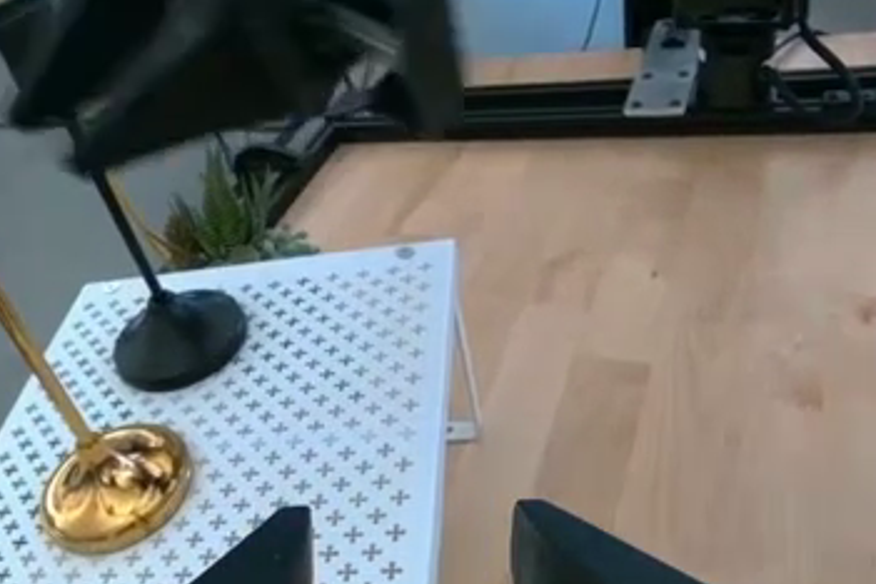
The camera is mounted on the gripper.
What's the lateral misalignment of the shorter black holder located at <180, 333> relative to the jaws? Left: 8.4 cm.
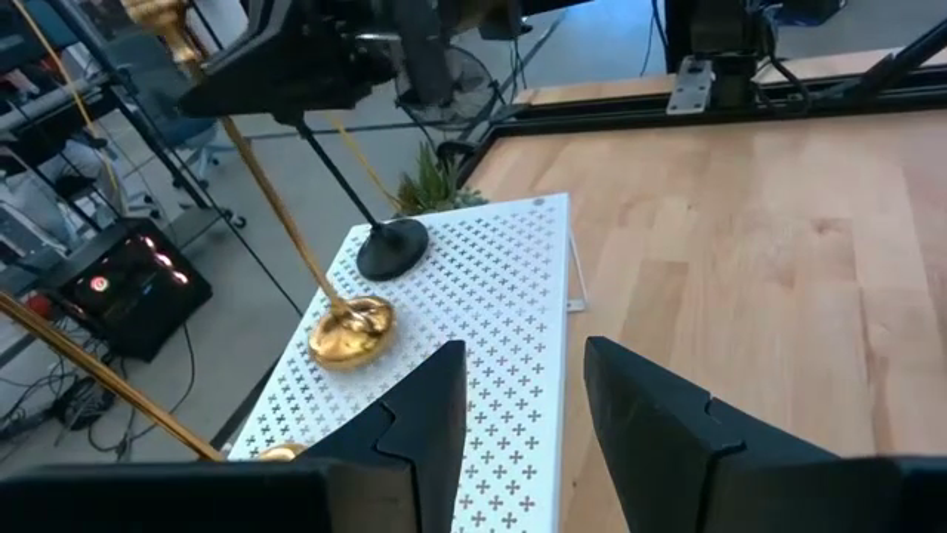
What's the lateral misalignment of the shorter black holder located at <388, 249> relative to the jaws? Left: 8.8 cm.
